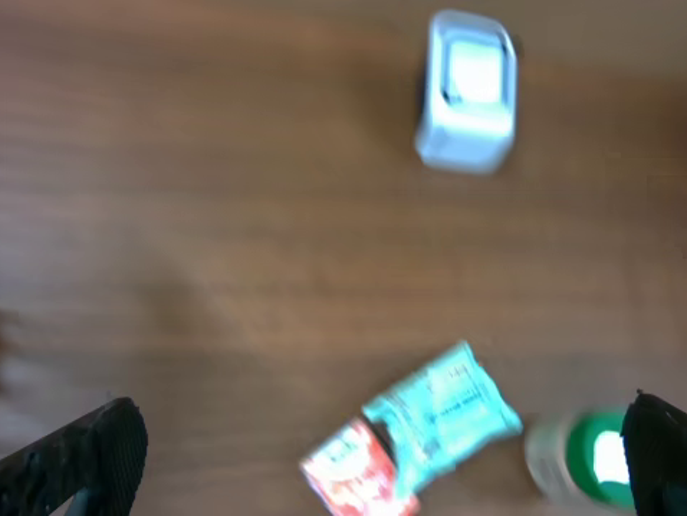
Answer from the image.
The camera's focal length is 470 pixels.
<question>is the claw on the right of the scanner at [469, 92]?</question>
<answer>No.</answer>
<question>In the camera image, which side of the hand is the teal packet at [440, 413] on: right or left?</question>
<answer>right</answer>
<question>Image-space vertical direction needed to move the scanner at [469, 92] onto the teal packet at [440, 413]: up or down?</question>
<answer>down</answer>
